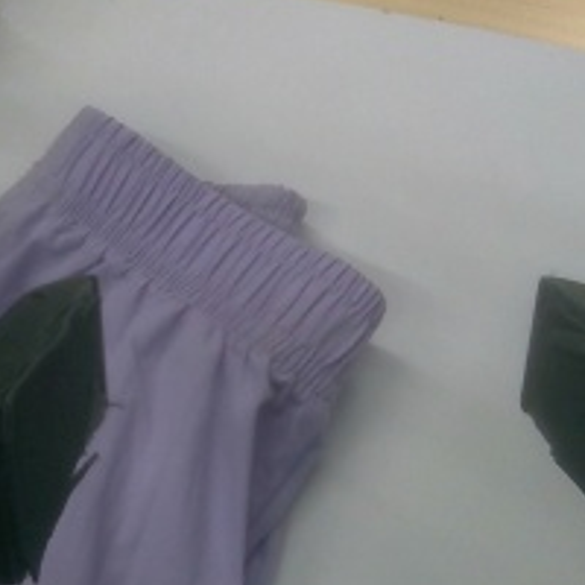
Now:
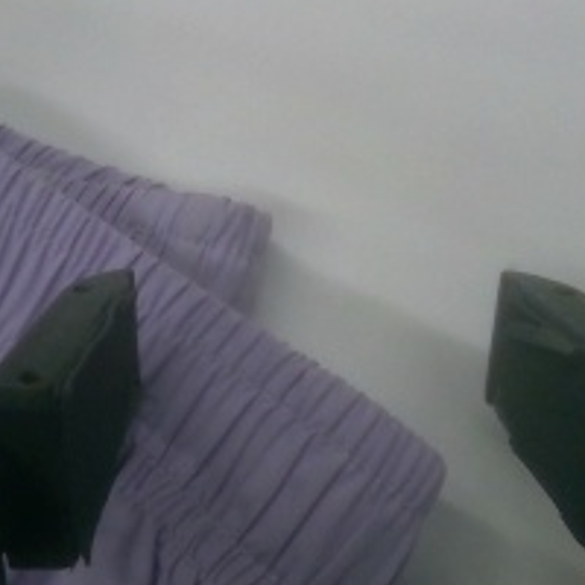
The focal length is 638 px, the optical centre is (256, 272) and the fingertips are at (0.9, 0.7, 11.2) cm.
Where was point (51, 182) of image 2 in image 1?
[173, 156]
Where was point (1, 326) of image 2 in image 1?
[135, 228]
